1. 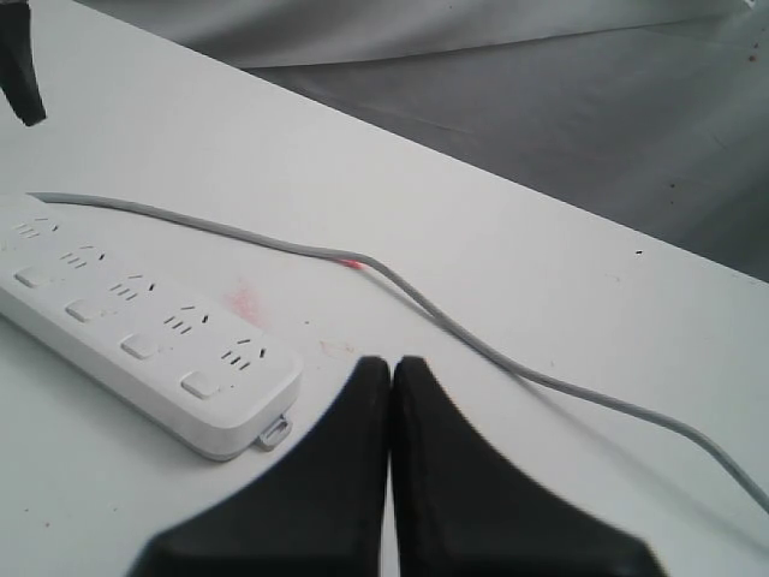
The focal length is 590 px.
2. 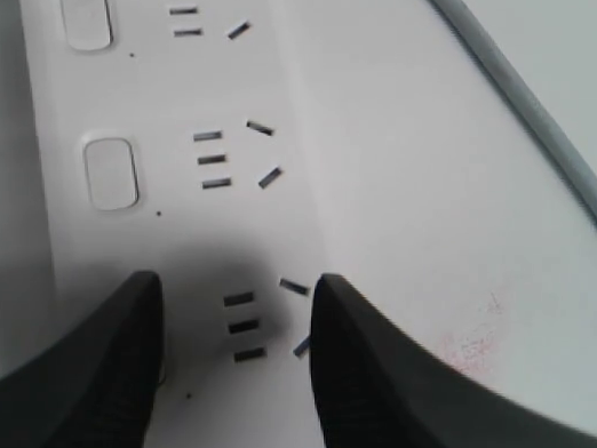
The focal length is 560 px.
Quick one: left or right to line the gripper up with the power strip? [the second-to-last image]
left

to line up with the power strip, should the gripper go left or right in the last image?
left

